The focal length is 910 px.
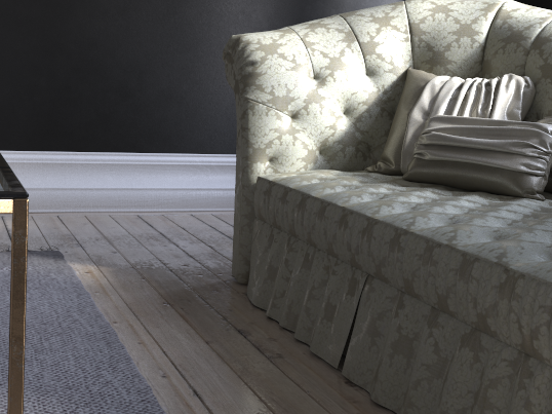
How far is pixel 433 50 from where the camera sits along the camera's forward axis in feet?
11.4

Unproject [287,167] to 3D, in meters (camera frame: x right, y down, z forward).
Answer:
(0.04, -0.15, 3.37)

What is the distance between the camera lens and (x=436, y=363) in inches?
79.9

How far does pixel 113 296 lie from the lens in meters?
3.18

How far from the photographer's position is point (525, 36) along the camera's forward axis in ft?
10.9

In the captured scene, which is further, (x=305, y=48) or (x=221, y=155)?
(x=221, y=155)

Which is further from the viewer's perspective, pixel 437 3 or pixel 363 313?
pixel 437 3

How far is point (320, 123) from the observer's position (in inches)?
134

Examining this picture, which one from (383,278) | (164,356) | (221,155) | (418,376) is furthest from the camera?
(221,155)

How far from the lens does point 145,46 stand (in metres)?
5.04

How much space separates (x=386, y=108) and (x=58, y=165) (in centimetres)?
217

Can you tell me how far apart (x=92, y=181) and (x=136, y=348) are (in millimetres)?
2577

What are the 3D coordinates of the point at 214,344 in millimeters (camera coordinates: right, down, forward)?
(-175, 395, 2664)

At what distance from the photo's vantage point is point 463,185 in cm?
285

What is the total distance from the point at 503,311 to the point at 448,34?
1.89 metres

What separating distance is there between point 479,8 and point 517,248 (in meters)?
1.83

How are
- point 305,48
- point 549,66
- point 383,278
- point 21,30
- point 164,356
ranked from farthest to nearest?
point 21,30 > point 305,48 > point 549,66 > point 164,356 > point 383,278

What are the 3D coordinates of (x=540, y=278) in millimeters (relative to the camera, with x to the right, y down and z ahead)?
(500, 136, 1713)

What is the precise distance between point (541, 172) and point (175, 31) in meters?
2.89

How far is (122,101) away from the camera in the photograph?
5044 mm

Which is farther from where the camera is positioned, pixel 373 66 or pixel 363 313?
pixel 373 66

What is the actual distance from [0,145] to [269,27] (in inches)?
64.6

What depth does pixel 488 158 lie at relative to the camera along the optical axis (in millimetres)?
2743
